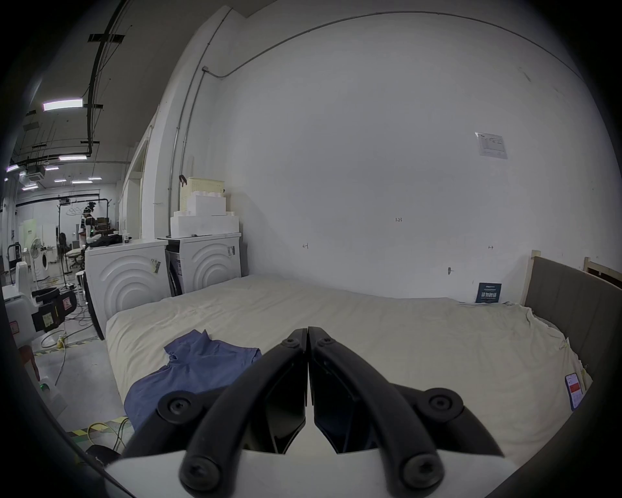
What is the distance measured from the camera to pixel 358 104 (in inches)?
39.65

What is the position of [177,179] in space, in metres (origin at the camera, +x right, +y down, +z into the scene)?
(-1.505, -0.790, 1.625)

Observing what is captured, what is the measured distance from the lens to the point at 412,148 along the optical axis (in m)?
0.90

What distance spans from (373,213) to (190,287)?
1.32 meters

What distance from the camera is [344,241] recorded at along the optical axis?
119.5 cm

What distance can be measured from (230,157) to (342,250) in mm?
1514

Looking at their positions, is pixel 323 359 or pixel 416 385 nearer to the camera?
pixel 323 359

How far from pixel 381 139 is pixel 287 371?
127.2cm

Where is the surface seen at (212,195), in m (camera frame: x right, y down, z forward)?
(-0.781, -0.424, 1.277)

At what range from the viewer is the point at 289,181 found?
135.0cm

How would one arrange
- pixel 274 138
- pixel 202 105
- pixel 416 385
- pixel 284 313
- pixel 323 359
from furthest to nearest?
pixel 202 105, pixel 274 138, pixel 284 313, pixel 416 385, pixel 323 359

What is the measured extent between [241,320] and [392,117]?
144.0 cm

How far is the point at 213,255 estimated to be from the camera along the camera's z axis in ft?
4.18

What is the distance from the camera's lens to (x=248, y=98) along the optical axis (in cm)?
149.2

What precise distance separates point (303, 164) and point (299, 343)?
1.37 meters

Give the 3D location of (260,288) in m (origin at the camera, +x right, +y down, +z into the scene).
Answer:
(-0.325, 0.250, 1.144)

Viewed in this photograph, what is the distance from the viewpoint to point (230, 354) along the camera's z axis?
49.6cm

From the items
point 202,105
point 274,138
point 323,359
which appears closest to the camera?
point 323,359

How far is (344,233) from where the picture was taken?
46.90 inches

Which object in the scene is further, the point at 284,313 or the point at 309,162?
the point at 309,162

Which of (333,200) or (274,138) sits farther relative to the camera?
(274,138)

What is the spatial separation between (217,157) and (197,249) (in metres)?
1.29

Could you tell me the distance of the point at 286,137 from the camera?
1.32 metres
